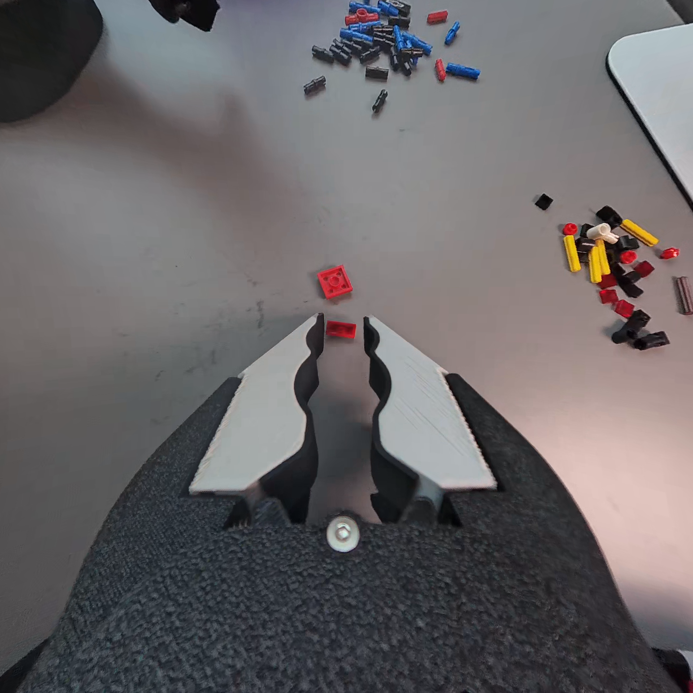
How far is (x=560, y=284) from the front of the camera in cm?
17.6

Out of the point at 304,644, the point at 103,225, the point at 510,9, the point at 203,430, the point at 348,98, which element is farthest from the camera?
the point at 510,9

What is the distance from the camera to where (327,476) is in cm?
14.6

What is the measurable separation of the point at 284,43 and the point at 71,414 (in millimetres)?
275

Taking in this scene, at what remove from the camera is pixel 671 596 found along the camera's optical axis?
0.462ft

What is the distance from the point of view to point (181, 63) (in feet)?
0.654

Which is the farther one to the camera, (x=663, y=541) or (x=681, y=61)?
(x=681, y=61)

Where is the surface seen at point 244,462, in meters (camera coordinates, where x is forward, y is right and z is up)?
(0.068, -0.024, -0.027)

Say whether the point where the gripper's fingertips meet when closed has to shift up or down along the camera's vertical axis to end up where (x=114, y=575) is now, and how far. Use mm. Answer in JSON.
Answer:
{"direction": "down", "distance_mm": 53}

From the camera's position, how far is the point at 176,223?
173mm

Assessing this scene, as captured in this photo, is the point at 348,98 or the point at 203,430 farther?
the point at 348,98

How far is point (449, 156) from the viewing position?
0.636ft

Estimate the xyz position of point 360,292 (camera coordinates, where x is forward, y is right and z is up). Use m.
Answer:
(0.169, 0.008, 0.031)

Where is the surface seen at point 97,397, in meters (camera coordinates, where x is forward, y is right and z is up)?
(0.149, -0.127, -0.026)

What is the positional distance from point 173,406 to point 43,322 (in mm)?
85

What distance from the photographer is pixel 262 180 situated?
18.3cm

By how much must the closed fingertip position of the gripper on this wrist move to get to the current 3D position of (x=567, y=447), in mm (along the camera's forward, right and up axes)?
(2, 117, -68)

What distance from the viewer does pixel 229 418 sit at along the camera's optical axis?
0.079m

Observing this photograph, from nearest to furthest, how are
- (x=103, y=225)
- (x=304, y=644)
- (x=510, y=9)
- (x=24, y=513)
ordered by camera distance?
1. (x=304, y=644)
2. (x=24, y=513)
3. (x=103, y=225)
4. (x=510, y=9)

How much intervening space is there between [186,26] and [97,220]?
6.32 inches

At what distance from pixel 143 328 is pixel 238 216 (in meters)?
0.084

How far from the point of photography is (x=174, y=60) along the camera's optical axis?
200 millimetres

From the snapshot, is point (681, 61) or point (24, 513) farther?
point (681, 61)

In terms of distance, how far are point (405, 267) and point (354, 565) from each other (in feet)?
0.509

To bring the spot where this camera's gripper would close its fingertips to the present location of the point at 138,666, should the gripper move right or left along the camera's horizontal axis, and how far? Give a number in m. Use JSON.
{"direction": "left", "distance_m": 0.027}

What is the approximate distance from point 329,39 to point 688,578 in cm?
38.8

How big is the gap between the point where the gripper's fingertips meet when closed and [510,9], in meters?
0.289
